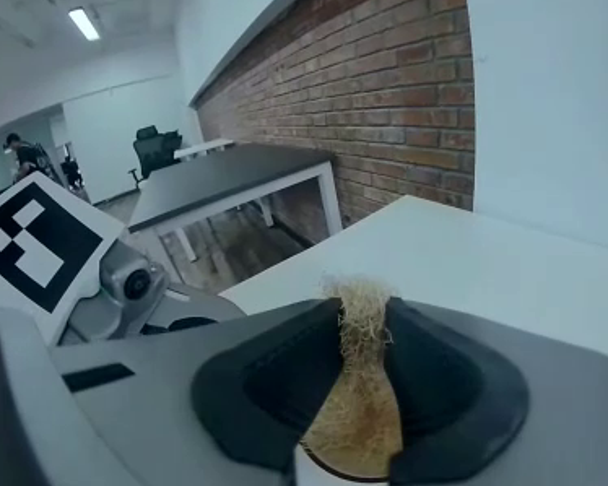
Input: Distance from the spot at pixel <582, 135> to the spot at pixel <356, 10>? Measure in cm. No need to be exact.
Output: 74 centimetres
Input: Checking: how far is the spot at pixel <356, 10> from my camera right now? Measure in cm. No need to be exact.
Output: 53 centimetres
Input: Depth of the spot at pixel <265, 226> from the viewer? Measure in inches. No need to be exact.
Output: 88 inches
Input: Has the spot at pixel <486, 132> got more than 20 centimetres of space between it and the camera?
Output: yep
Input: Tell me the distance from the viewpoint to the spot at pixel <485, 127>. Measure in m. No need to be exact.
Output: 0.28 metres
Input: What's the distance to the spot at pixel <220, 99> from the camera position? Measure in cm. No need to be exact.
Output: 240 centimetres
